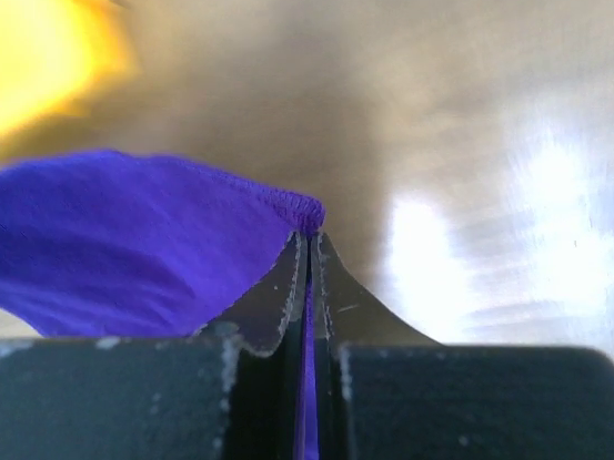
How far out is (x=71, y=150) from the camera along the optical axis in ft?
1.110

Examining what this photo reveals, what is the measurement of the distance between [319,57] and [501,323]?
0.675 feet

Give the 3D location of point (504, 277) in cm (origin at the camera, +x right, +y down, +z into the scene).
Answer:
(12.2, 3.0, 25.8)

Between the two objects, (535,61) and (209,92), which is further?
(209,92)

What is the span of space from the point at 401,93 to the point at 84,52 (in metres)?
0.206

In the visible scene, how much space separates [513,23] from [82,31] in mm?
268

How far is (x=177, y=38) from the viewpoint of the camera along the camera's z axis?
29.8cm

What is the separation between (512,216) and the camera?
0.826 feet

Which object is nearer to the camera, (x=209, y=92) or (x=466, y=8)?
(x=466, y=8)

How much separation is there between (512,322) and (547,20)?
17.8 cm

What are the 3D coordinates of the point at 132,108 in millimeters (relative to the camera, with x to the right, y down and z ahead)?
(-131, -92, 316)

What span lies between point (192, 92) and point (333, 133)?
0.354 feet

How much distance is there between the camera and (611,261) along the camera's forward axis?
0.786 ft

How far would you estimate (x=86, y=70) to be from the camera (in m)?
0.275

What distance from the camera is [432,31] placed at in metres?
0.250

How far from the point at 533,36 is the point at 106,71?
0.956 ft

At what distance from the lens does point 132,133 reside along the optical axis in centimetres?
32.0

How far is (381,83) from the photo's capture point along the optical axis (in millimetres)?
263

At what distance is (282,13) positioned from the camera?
27.4 centimetres

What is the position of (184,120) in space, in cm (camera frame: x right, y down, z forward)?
(-8.9, -8.0, 30.6)

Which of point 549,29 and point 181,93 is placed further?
point 181,93
